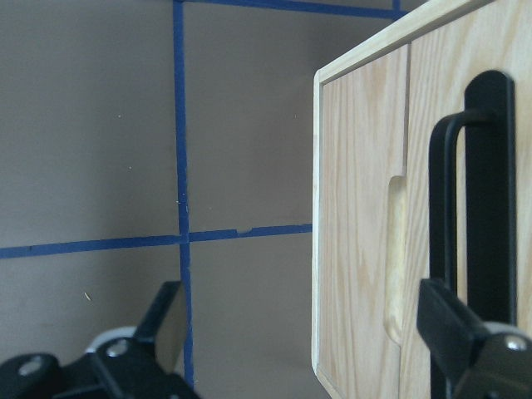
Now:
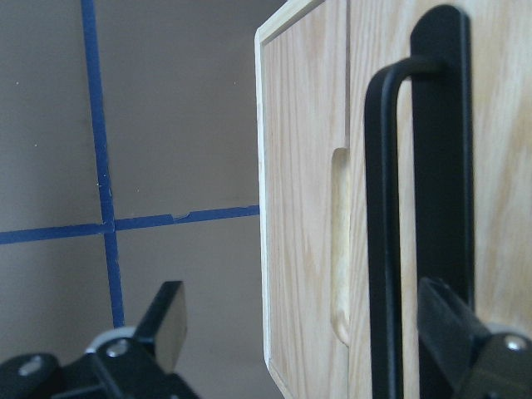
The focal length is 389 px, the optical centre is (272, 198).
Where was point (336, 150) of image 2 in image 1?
[393, 177]
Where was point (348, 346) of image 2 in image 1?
[400, 345]
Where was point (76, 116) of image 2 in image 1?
[164, 143]
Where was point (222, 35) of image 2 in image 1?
[285, 75]
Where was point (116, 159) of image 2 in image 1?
[194, 180]
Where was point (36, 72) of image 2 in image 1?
[134, 106]
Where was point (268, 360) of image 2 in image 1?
[315, 365]
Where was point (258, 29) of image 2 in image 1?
[318, 70]
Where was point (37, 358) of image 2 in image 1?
on the gripper
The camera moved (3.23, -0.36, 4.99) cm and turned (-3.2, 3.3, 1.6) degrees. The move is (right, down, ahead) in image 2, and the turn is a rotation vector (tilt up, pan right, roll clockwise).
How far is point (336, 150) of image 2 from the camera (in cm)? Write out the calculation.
Match in image 1: (393, 177)
Lens distortion: small
With the camera's turn undone = (393, 177) rotated by (3.2, -3.3, -1.6) degrees = (368, 153)
Disparity in x = 368 - 336 = 32 px
Pixels from centre = 368 - 272 = 96 px
Depth = (focal length * move right - pixels from centre * move ahead) / disparity = (389 * 3.23 - 96 * 4.99) / 32 = (1256.47 - 479.04) / 32 = 777.43 / 32 = 24.3 cm
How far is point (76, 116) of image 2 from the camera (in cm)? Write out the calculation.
Match in image 1: (164, 143)
Lens distortion: small
With the camera's turn undone = (164, 143) rotated by (3.2, -3.3, -1.6) degrees = (136, 123)
Disparity in x = 136 - 76 = 60 px
Pixels from centre = 136 - 272 = -136 px
Depth = (focal length * move right - pixels from centre * move ahead) / disparity = (389 * 3.23 - (-136) * 4.99) / 60 = (1256.47 - (-678.64)) / 60 = 1935.11 / 60 = 32.3 cm
